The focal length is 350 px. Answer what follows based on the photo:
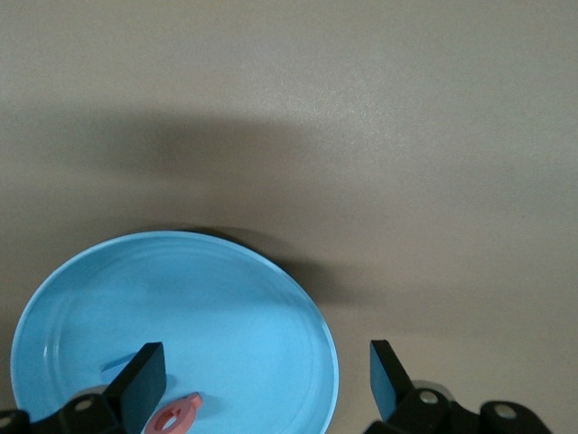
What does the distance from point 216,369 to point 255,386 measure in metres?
0.029

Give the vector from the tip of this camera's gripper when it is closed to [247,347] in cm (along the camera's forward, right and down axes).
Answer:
(6.7, -1.8, 2.6)

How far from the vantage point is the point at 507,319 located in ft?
0.775

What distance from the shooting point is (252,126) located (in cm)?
20.1

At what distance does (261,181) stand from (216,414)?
165 mm

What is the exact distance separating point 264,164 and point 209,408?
17.1 centimetres

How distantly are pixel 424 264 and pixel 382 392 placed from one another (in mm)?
115

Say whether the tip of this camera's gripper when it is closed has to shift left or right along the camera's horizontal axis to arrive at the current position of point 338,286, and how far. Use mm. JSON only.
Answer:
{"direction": "right", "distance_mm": 41}

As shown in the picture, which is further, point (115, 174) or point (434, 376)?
point (434, 376)

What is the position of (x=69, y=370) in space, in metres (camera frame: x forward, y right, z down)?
(0.225, -0.144, 0.099)

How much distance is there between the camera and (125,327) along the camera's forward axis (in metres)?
0.223

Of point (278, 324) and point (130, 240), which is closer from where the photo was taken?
point (130, 240)

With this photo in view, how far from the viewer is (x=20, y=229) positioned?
210 millimetres

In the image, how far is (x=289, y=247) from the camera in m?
0.218

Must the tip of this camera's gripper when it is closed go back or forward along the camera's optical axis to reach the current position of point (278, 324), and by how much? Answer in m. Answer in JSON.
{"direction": "forward", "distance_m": 0.062}

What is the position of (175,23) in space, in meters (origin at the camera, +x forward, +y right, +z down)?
(0.187, -0.062, -0.105)

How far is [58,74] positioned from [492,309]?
0.992 ft

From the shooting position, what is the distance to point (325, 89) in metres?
0.198

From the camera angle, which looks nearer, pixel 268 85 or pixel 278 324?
pixel 268 85

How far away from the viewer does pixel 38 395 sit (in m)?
0.216

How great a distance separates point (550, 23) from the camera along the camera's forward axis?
19.4 centimetres

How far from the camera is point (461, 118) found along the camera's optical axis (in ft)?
0.670

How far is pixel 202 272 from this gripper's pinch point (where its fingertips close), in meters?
0.073

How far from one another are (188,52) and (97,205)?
0.340ft

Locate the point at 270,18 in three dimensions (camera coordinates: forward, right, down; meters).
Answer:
(0.188, -0.011, -0.108)
